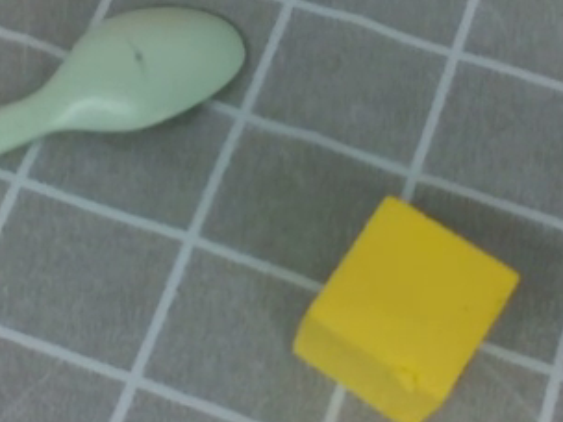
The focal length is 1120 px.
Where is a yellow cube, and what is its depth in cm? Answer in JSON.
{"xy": [406, 310], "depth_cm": 24.7}
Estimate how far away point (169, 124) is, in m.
0.30
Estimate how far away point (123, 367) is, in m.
0.28
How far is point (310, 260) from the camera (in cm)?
28.9
